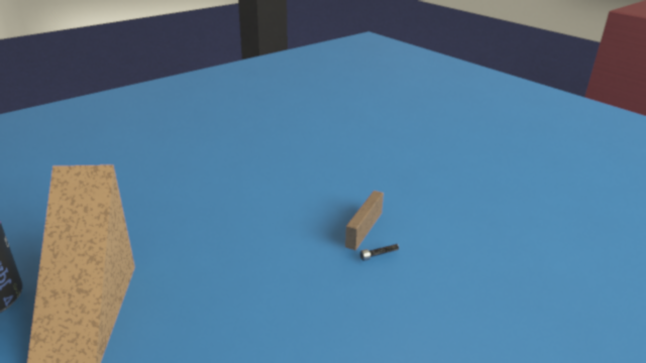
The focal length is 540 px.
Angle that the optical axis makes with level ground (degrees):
31
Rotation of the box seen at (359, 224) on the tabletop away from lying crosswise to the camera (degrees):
64
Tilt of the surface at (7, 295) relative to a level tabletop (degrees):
90
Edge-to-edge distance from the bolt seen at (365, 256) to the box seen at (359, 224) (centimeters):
0.8
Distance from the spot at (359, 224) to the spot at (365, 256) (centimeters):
2.8
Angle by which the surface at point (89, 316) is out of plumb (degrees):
50
